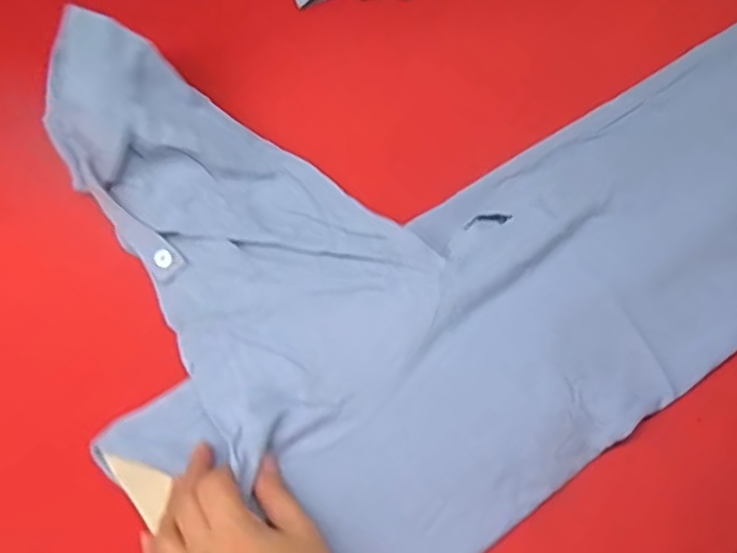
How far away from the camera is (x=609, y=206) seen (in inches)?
16.17

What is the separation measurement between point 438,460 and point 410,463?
0.057 feet

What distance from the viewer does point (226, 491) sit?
1.211ft

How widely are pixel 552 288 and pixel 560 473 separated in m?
0.12

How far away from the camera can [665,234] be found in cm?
40.7

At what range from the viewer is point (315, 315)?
1.409 feet

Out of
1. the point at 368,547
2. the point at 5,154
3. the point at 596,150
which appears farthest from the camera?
the point at 5,154

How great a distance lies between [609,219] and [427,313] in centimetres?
14.2

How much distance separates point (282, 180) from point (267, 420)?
0.569ft

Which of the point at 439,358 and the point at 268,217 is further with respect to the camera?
the point at 268,217

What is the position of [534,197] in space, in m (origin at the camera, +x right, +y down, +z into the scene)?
(0.118, -0.055, 0.420)

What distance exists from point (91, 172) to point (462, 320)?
280 mm

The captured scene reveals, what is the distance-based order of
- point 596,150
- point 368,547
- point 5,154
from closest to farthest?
point 368,547 → point 596,150 → point 5,154

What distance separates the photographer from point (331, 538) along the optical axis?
1.267 ft

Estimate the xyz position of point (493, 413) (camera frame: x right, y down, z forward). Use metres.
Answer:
(0.080, 0.085, 0.378)

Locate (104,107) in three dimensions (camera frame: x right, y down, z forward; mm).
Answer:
(-167, -109, 431)

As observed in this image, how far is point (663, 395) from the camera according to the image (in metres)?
0.38

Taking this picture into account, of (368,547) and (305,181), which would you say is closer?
(368,547)

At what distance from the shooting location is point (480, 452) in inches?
14.96

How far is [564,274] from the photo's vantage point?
39.3 cm

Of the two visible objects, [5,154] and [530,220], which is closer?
[530,220]

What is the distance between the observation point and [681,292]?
15.49 inches

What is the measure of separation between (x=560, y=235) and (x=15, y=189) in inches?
16.19
